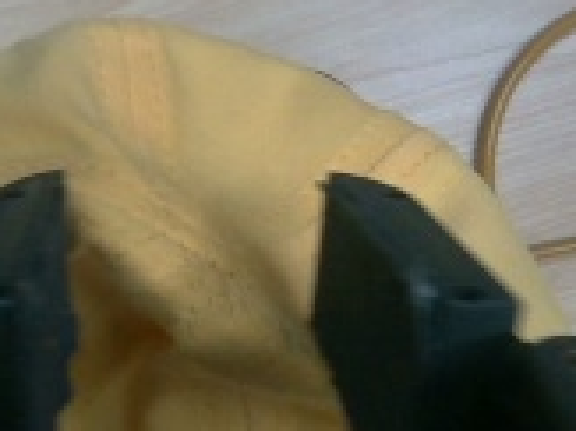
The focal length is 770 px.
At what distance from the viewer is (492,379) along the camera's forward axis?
3.20 inches

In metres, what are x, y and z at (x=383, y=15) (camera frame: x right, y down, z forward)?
(0.031, -0.069, 0.278)

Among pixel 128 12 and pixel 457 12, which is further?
pixel 457 12

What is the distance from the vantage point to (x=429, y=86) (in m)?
0.272

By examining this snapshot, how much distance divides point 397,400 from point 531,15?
233 millimetres

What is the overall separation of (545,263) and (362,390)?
179 millimetres

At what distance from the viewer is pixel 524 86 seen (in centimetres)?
27.7

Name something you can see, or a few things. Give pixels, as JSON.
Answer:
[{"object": "yellow hat", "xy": [206, 143]}]

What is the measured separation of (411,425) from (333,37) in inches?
8.15

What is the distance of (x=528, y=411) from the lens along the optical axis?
2.93 inches

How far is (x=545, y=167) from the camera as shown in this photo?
268 mm

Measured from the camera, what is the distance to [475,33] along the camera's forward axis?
0.924ft

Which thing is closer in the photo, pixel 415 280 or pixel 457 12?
pixel 415 280

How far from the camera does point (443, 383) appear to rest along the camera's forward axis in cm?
8.0

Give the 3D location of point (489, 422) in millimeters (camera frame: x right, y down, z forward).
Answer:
(19, 21, 82)

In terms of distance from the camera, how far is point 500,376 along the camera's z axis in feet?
0.265

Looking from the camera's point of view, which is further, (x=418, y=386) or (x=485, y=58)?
(x=485, y=58)
